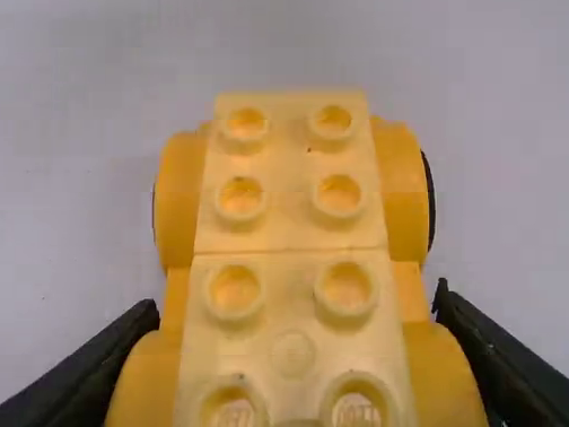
**Question:** distance gripper fingertips→the yellow plastic block-built car at <291, 297>?
**Answer:** About 1.3 inches.

